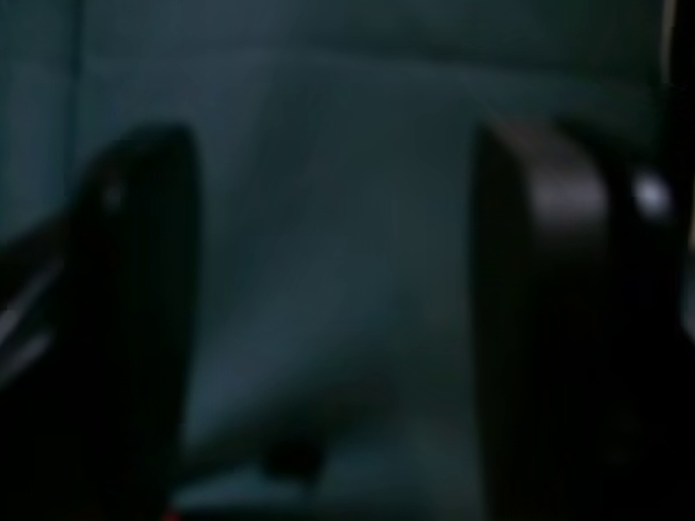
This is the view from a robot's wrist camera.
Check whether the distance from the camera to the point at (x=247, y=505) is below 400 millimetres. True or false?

true

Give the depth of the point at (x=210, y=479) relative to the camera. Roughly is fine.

237 millimetres

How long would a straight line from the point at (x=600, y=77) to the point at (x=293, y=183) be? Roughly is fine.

92 millimetres

